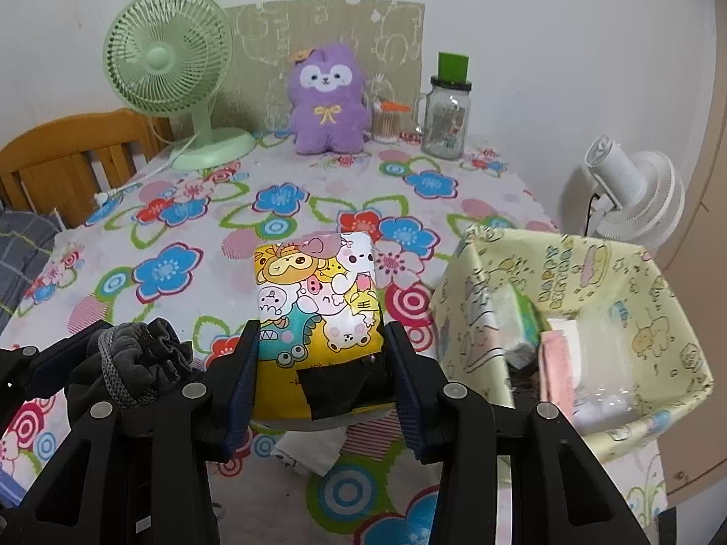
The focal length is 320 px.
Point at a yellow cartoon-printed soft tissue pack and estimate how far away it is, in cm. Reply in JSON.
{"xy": [319, 309], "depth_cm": 11.5}
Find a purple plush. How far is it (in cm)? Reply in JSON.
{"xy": [330, 117], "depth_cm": 51.0}
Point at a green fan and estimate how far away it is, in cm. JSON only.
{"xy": [169, 42], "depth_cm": 34.9}
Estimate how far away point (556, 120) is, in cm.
56.8
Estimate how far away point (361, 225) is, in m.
0.378
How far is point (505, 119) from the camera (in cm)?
59.6
